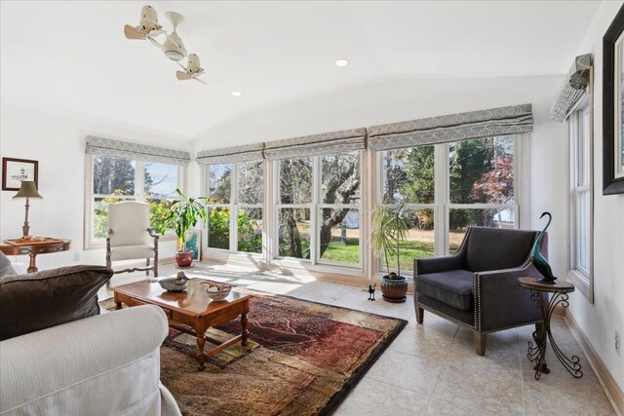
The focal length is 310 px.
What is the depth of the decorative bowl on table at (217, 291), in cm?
231.8
